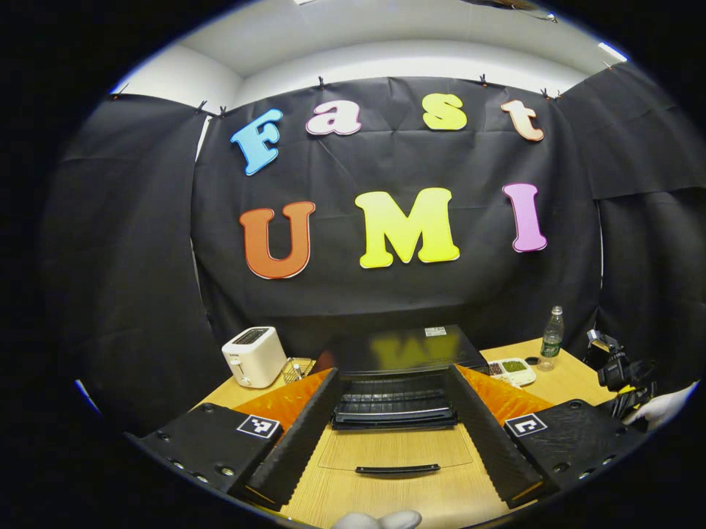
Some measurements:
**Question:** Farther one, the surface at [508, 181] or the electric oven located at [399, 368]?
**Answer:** surface at [508, 181]

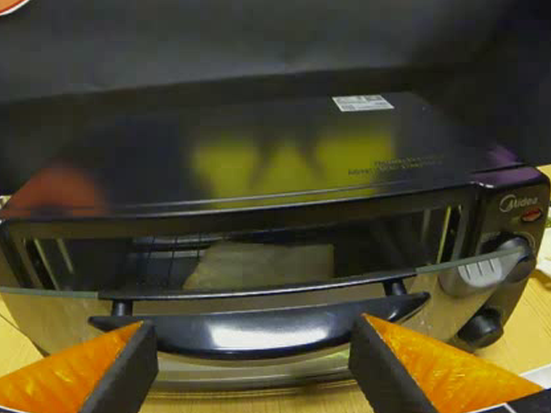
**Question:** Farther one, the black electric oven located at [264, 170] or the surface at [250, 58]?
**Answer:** surface at [250, 58]

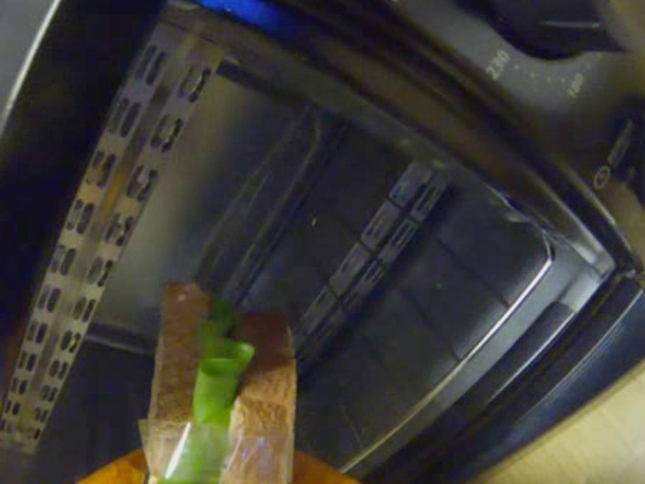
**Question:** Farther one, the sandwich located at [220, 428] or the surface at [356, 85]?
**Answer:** sandwich located at [220, 428]

